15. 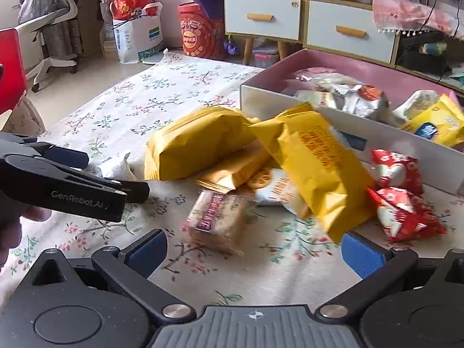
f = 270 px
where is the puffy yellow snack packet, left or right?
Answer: right
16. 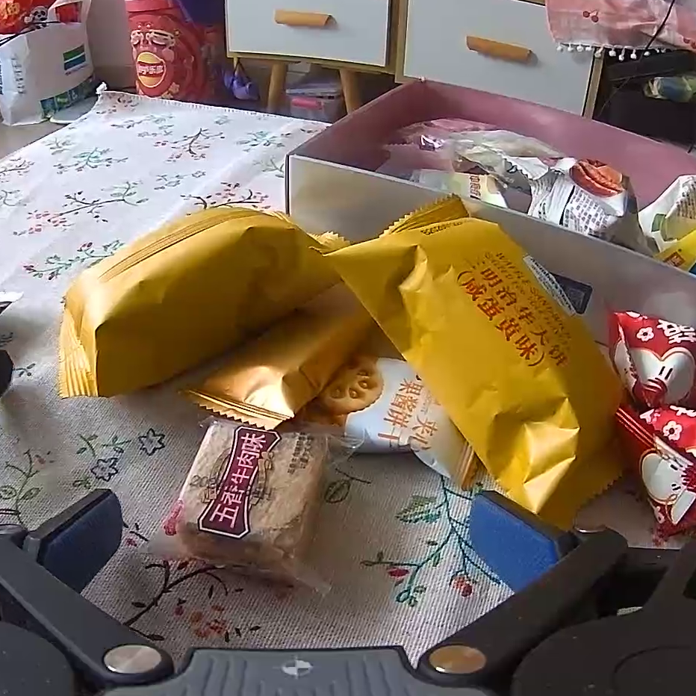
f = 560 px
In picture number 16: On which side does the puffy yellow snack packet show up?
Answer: left
